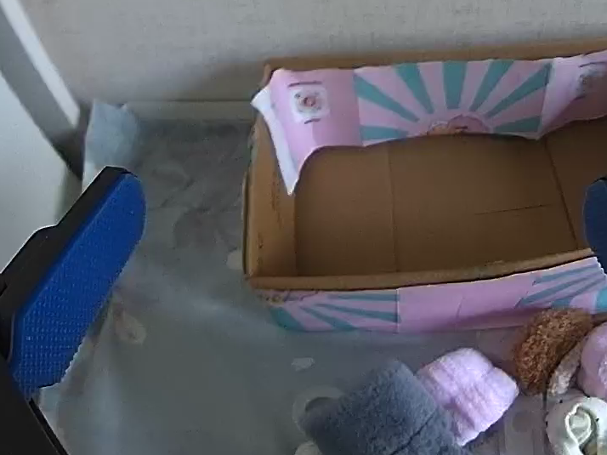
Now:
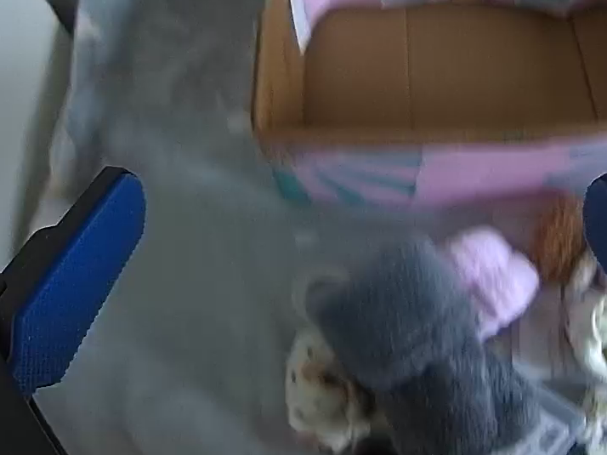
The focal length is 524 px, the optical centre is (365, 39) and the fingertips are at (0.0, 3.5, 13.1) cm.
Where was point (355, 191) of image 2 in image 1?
[344, 321]
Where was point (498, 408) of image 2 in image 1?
out of view
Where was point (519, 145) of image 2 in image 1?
[489, 278]
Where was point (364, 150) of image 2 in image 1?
[344, 291]
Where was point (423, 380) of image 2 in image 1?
out of view
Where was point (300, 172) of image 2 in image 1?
[291, 308]
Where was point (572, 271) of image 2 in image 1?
[550, 379]
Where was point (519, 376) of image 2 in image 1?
out of view
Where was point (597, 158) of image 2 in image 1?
[567, 279]
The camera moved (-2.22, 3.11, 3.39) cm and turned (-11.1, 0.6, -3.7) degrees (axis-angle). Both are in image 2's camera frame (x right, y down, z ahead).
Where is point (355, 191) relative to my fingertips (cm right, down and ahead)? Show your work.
In image 1: (344, 321)
Lens distortion: too large to triangulate
Estimated depth ≈ 30.4 cm
Right of the camera ≈ -0.6 cm
Down from the camera ≈ 9.1 cm
From the fingertips = (right, down, depth) - fingertips = (-0.6, 9.1, 30.4) - (0.0, 3.5, 13.1) = (-0.6, 5.6, 17.3) cm
Between the fingers? no
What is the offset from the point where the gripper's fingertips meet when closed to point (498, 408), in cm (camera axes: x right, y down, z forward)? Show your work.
In image 1: out of view, so can't triangulate
Estimated depth ≈ 21.1 cm
Right of the camera ≈ 6.8 cm
Down from the camera ≈ 18.8 cm
From the fingertips = (right, down, depth) - fingertips = (6.8, 18.8, 21.1) - (0.0, 3.5, 13.1) = (6.8, 15.3, 8.0) cm
Between the fingers? no
